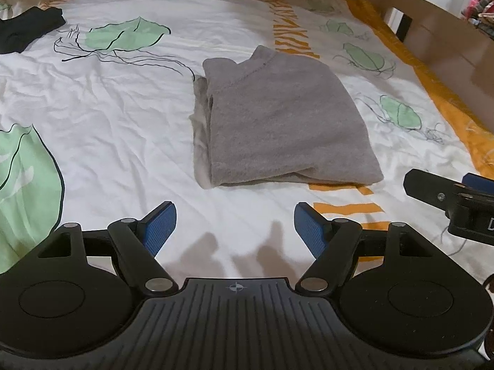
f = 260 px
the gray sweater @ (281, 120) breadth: 0.233 meters
